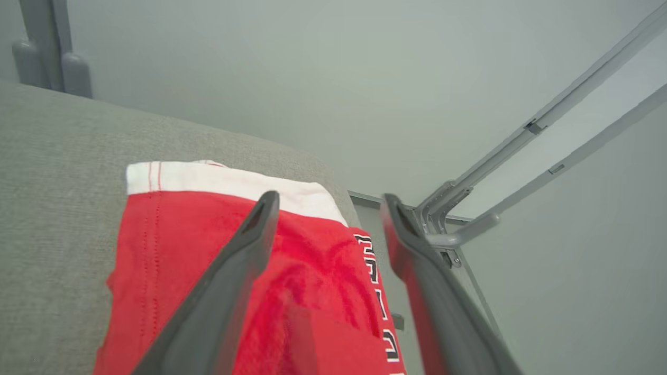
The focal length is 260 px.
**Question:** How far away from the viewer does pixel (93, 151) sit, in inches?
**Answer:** 7.7 in

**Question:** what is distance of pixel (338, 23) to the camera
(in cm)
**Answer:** 46.2 cm

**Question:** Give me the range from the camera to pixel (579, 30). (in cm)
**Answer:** 50.1 cm

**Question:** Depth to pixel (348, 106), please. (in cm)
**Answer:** 59.8 cm

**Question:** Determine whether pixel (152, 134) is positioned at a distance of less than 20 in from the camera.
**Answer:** yep

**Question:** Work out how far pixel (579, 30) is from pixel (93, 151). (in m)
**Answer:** 0.810 m

